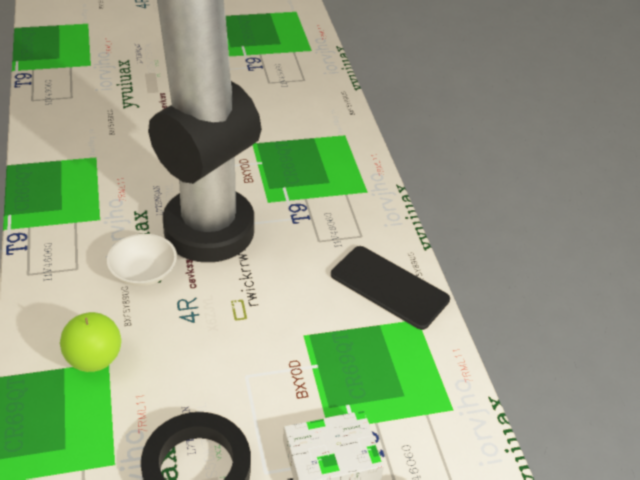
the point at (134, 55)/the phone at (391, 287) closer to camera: the phone at (391, 287)
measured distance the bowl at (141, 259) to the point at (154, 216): 0.09 meters
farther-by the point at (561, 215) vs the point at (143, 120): 0.93 meters
